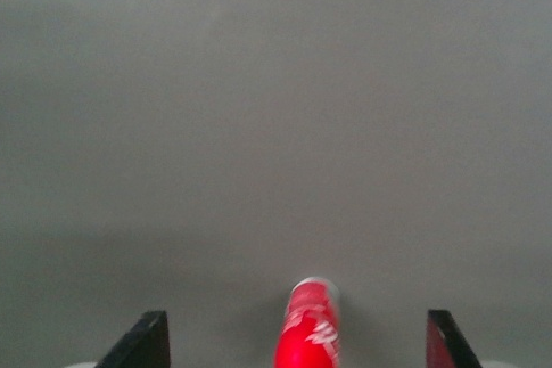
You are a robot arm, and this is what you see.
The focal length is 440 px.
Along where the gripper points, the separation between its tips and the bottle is 15 cm.
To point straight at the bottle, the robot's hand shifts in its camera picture down.
